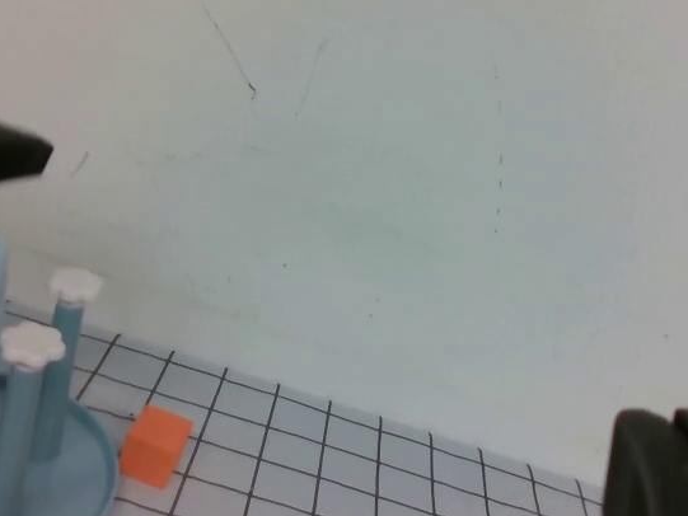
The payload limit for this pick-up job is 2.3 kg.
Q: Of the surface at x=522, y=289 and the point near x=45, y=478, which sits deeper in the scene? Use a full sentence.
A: Of the surface at x=522, y=289 and the point near x=45, y=478, the camera is farther from the surface at x=522, y=289.
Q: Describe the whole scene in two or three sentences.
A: A white surface marked with a black grid runs along the bottom of the view, with a pale, scuffed wall or panel behind it. On the left, an orange block sits near a round blue base and blue posts with white scalloped tops. Dark parts of what looks like the gripper show at the left and lower right edges.
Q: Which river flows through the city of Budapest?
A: The Danube flows through Budapest.
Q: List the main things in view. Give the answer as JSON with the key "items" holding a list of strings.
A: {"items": ["orange block", "blue posts with white scalloped tops", "round blue base", "white surface with a black grid", "pale scuffed wall or panel", "dark gripper parts"]}
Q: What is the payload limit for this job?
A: The payload limit for this job is 2.3 kg.
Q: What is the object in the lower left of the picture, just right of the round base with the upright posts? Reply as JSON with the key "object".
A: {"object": "orange block"}
